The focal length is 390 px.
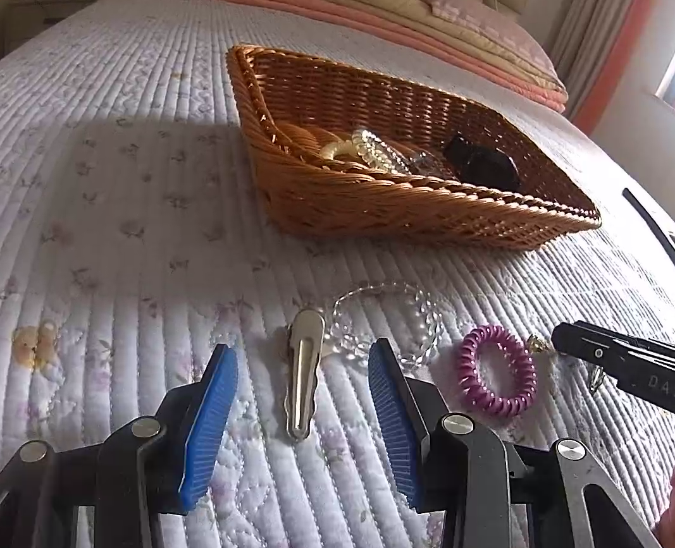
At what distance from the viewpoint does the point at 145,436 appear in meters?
0.07

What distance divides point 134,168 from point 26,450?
0.641 feet

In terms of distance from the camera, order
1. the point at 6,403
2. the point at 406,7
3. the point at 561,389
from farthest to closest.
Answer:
the point at 406,7 > the point at 561,389 > the point at 6,403

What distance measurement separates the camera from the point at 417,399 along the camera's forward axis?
0.09 meters

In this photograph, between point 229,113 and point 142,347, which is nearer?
point 142,347

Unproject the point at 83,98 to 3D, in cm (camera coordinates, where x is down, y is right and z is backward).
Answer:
(-14.8, -21.3, -25.3)

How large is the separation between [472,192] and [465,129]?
0.697ft

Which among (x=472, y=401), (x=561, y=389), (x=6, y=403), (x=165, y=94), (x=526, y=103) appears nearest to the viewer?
(x=6, y=403)

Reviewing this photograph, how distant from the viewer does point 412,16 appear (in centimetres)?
99.1

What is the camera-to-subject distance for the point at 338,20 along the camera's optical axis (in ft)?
3.08

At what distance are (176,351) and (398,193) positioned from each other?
0.380 feet

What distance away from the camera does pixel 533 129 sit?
77.7cm

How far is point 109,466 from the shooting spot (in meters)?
0.06

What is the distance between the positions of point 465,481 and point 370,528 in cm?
7.9

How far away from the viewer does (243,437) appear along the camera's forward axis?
130 mm

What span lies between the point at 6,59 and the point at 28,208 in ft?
1.12

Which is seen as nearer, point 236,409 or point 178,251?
point 236,409

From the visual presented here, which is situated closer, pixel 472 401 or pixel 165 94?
pixel 472 401

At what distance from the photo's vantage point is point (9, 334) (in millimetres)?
114

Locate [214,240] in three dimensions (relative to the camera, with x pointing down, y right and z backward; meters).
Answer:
(-0.017, -0.063, -0.193)

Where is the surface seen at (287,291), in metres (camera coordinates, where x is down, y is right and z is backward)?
(0.009, -0.024, -0.188)

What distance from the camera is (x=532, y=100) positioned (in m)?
1.31

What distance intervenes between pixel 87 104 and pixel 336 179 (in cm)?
24.2
